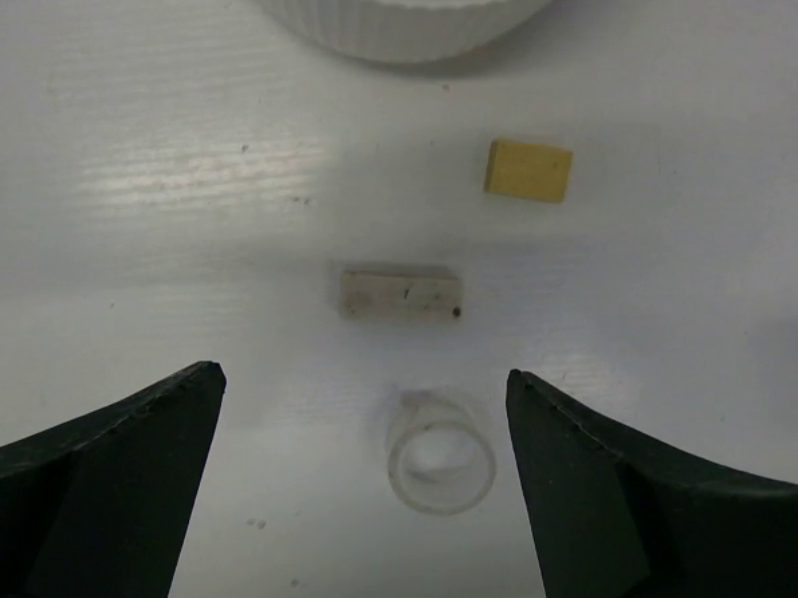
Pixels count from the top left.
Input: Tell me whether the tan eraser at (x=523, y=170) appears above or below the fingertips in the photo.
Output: Above
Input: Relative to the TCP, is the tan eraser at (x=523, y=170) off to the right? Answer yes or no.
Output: Yes
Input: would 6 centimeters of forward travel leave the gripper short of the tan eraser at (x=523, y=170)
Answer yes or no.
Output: Yes
